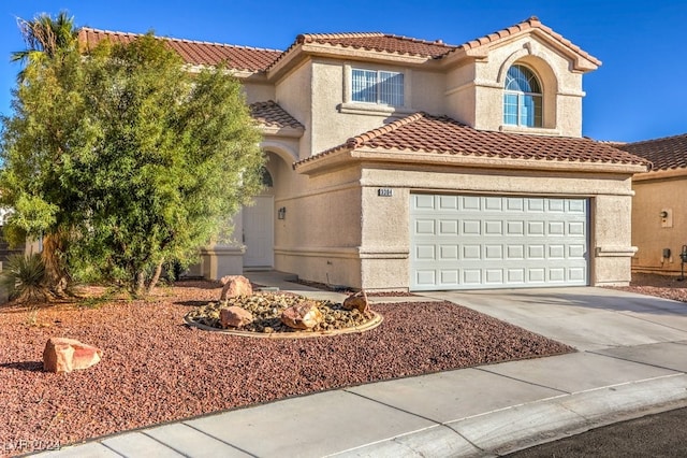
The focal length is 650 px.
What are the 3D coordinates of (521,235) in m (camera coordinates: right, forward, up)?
(4.31, 15.66, -0.17)

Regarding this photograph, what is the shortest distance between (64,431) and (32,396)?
1.09 m

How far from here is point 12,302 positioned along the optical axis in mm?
12164

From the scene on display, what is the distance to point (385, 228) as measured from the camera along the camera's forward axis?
1430 cm

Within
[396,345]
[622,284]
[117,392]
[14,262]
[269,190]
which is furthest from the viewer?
[269,190]

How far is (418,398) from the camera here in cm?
676

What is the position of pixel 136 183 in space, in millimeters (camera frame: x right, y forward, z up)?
(-3331, 10414, 735)

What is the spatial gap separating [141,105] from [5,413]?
6114 millimetres

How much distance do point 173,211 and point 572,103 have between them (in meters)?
12.6

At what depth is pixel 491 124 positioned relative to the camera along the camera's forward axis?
17.5m

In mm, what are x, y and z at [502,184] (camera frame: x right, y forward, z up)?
(3782, 15328, 1057)

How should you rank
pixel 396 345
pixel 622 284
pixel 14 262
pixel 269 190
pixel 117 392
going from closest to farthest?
1. pixel 117 392
2. pixel 396 345
3. pixel 14 262
4. pixel 622 284
5. pixel 269 190

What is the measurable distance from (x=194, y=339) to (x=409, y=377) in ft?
9.86

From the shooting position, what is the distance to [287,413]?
6188 mm

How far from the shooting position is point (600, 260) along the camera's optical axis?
16297 mm

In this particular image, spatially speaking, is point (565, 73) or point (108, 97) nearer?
point (108, 97)

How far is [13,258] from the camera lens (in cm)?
1257

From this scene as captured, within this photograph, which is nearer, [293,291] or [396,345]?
[396,345]

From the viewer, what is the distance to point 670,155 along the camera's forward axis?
20484mm

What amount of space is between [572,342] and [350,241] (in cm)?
604

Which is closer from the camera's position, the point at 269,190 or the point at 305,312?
the point at 305,312

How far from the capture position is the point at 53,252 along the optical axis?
1228 cm

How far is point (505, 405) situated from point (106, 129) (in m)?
7.62
